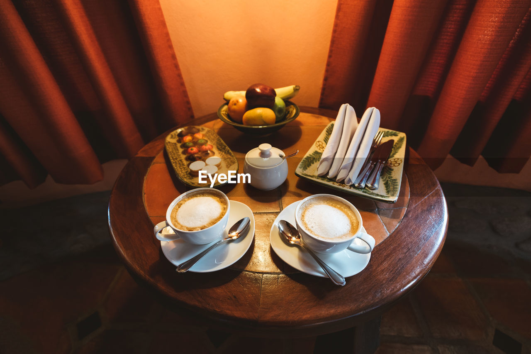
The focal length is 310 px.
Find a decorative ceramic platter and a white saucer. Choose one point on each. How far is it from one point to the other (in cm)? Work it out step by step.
Decorative ceramic platter: pixel (385, 177), depth ≈ 61.2 cm
White saucer: pixel (305, 260), depth ≈ 47.1 cm
Difference across the image ≈ 21.5 cm
Depth difference = 61.2 - 47.1 = 14.1 cm
Straight-line distance = sqrt(difference across the image^2 + depth difference^2) = sqrt(21.5^2 + 14.1^2) = 25.7 cm
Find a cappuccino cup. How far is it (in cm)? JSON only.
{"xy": [331, 225], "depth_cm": 45.7}
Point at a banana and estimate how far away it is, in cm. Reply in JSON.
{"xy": [279, 91], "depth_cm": 83.9}
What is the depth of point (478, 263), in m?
0.988
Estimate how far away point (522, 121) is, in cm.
83.4
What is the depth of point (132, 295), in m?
0.934
